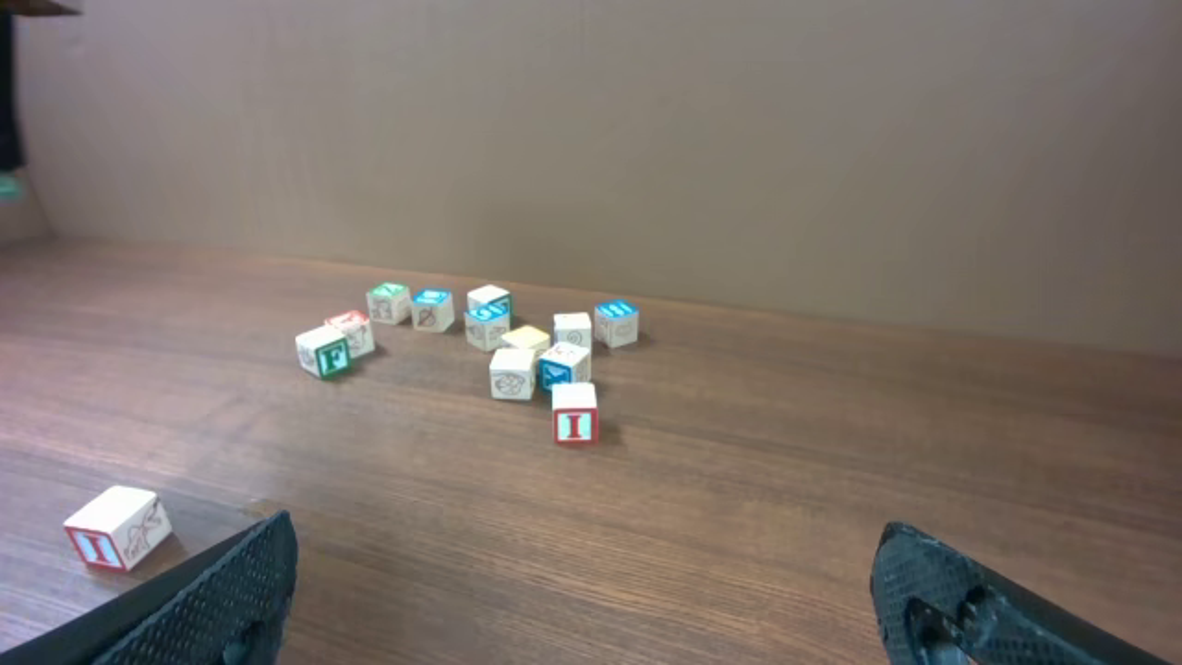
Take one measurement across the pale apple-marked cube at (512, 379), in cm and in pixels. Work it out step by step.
True span ≈ 3.8 cm
Opposite edges: (512, 350), (512, 399)
Span in the image = 399 - 350 = 49 px
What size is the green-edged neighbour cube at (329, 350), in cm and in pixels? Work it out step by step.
True span ≈ 3.9 cm
Opposite edges: (300, 360), (347, 345)
Span in the image = √((347 - 300)² + (360 - 345)²) = 49 px
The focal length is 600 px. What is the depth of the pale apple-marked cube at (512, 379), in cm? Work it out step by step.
Depth = focal length · true span / span in the image = 600 · 3.8 / 49 = 46.5 cm
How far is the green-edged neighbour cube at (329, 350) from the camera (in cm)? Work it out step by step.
Depth = focal length · true span / span in the image = 600 · 3.9 / 49 = 47.8 cm
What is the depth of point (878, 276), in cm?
56.6
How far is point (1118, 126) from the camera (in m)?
0.463
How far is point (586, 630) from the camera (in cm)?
28.3
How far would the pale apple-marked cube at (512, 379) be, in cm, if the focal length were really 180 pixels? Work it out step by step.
Depth = focal length · true span / span in the image = 180 · 3.8 / 49 = 14.0 cm
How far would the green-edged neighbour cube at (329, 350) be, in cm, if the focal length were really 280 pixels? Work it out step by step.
Depth = focal length · true span / span in the image = 280 · 3.9 / 49 = 22.3 cm
